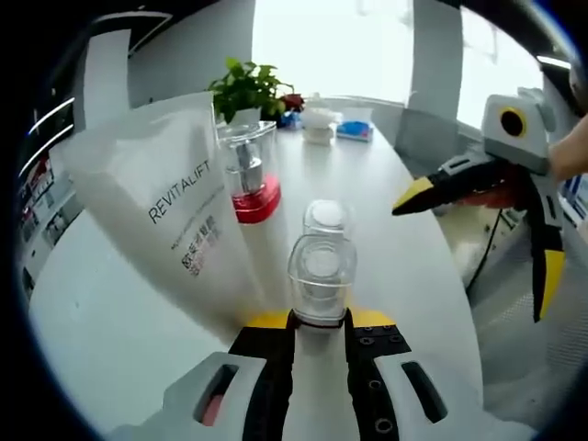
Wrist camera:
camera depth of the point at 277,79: 66.2 centimeters
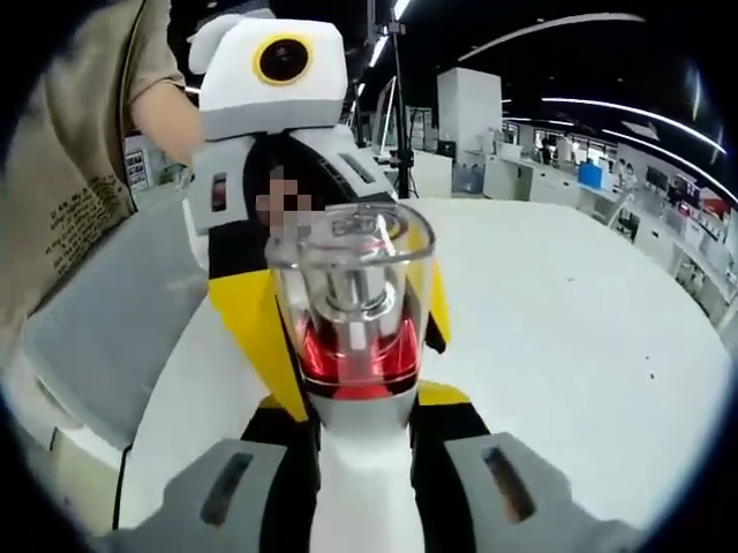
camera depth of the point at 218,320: 28.6 centimeters
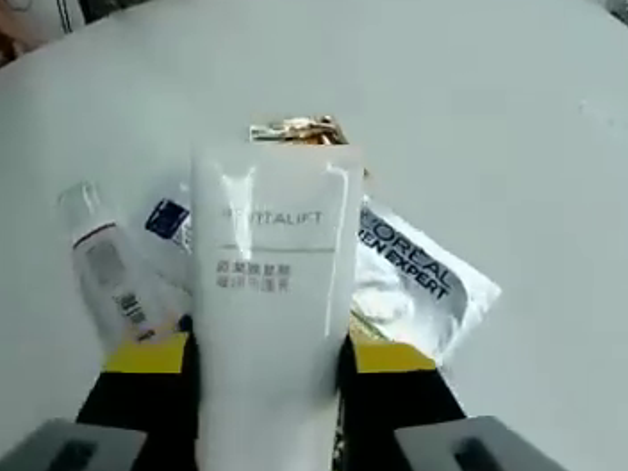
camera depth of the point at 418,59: 32.3 centimeters
